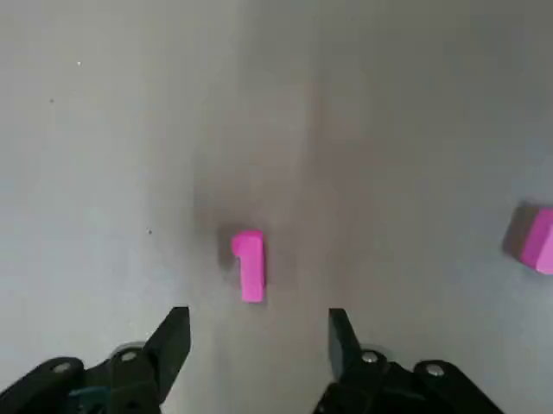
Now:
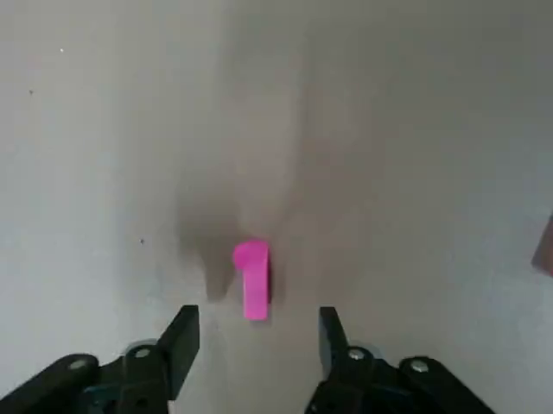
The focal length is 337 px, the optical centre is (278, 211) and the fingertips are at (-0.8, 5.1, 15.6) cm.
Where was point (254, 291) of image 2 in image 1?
[250, 276]
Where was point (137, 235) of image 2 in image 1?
[145, 227]
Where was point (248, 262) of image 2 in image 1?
[245, 250]
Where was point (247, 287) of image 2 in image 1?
[244, 273]
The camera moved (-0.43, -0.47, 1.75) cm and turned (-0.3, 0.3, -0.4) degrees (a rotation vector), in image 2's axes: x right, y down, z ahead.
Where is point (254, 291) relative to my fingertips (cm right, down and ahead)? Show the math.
Same point in image 1: (250, 276)
Lens distortion: small
With the camera's turn undone = (250, 276) rotated by (0.3, -0.3, 0.4) degrees = (248, 274)
Shift in y = 274 − 291 = -17 px
Pixels from centre = 274 − 211 = 63 px
Depth = (focal length × move down − pixels from centre × move ahead) ÷ shift = (337 × (-0.47) − 63 × 1.75) ÷ (-17) = (-158.39 − 110.25) ÷ (-17) = -268.64 ÷ (-17) = 15.8 cm
Right of the camera = (x − centre x) × depth ÷ focal length = (254 − 278) × 15.8 ÷ 337 = -1.1 cm
Down from the camera = (y − centre y) × depth ÷ focal length = (291 − 211) × 15.8 ÷ 337 = 3.8 cm
From the fingertips = (right, down, depth) − fingertips = (-1.1, 3.8, 15.8) − (-0.8, 5.1, 15.6) = (-0.3, -1.3, 0.2) cm
Between the fingers? maybe
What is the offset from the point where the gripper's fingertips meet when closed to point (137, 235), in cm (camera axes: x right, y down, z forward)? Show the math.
Same point in image 1: (145, 227)
Lens distortion: small
With the camera's turn undone = (145, 227) rotated by (0.3, -0.3, 0.4) degrees = (143, 224)
Shift in y = 224 − 235 = -11 px
Pixels from centre = 224 − 211 = 13 px
Depth = (focal length × move down − pixels from centre × move ahead) ÷ shift = (337 × (-0.47) − 13 × 1.75) ÷ (-11) = (-158.39 − 22.75) ÷ (-11) = -181.14 ÷ (-11) = 16.5 cm
Right of the camera = (x − centre x) × depth ÷ focal length = (137 − 278) × 16.5 ÷ 337 = -6.9 cm
Down from the camera = (y − centre y) × depth ÷ focal length = (235 − 211) × 16.5 ÷ 337 = 1.2 cm
From the fingertips = (right, down, depth) − fingertips = (-6.9, 1.2, 16.5) − (-0.8, 5.1, 15.6) = (-6.1, -3.9, 0.9) cm
Between the fingers? no
